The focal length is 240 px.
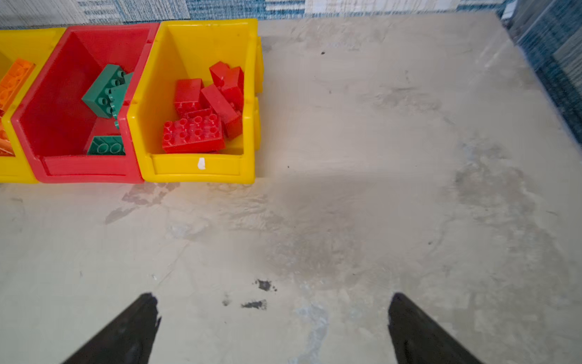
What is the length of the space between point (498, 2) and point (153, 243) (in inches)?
24.39

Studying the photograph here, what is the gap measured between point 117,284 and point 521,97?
1.717 feet

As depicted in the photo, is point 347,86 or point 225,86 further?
point 347,86

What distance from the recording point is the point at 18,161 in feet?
0.750

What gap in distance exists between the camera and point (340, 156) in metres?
0.291

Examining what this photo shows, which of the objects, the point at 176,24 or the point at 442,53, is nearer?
the point at 176,24

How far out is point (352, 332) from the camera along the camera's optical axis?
217 millimetres

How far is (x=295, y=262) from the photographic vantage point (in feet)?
0.787

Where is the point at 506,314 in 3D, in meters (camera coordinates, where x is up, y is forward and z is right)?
(-0.109, 0.228, 0.189)

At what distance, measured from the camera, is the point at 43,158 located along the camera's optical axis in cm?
23.0

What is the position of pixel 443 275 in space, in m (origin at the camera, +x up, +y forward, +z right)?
(-0.083, 0.239, 0.143)

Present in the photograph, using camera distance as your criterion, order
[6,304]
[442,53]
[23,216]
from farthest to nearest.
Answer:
[442,53] → [23,216] → [6,304]

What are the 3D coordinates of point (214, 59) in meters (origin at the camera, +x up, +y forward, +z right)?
(0.153, 0.307, -0.102)

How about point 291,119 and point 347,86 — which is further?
point 347,86

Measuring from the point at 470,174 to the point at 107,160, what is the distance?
397 millimetres

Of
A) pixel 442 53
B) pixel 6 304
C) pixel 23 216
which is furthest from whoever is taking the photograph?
pixel 442 53

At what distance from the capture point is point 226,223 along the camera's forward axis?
0.255m

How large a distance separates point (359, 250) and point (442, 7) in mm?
428

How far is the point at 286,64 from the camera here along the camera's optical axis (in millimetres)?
355

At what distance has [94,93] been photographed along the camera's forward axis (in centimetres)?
28.3

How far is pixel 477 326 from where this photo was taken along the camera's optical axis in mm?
223

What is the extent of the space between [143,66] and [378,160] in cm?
28.1

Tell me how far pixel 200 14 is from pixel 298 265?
43.8 centimetres
